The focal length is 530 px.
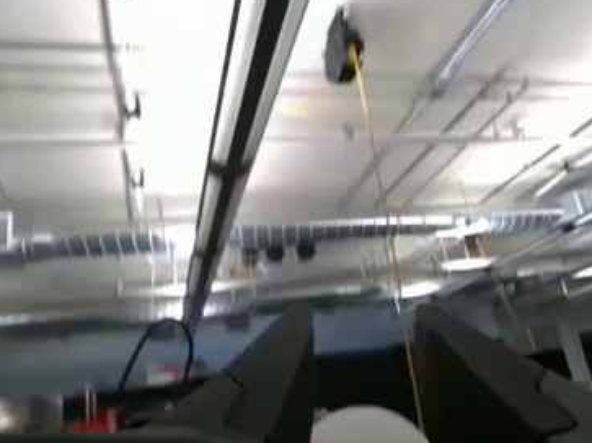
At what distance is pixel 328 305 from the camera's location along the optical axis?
5.51m

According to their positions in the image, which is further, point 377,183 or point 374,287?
point 374,287

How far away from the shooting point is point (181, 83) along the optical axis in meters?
3.21

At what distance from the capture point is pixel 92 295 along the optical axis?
5297 millimetres

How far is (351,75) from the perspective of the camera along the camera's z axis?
2.91 metres

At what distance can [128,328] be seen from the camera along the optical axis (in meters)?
5.33

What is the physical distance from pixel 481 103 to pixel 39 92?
2.98 meters

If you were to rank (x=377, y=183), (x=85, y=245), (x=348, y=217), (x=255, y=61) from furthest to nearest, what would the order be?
(x=348, y=217) → (x=377, y=183) → (x=85, y=245) → (x=255, y=61)

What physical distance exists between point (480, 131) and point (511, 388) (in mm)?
4419

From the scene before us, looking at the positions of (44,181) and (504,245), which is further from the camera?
(504,245)

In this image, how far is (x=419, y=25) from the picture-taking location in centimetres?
304.1

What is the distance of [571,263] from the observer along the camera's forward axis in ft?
18.25

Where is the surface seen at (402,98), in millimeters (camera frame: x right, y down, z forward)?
(745, -861, 3683)

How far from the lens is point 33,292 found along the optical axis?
5119 millimetres

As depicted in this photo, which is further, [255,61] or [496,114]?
[496,114]

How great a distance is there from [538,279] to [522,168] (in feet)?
4.93

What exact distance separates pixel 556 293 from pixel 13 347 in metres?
5.61

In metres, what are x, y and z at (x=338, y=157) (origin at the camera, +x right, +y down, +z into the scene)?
(0.340, -0.508, 4.179)

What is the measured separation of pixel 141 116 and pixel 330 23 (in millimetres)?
1379

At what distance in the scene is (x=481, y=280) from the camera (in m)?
5.66

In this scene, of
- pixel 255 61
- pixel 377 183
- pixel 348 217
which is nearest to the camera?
pixel 255 61

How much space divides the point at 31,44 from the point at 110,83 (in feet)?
1.53

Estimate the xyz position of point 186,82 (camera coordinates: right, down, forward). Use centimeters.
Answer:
(-65.4, -83.7, 319.9)
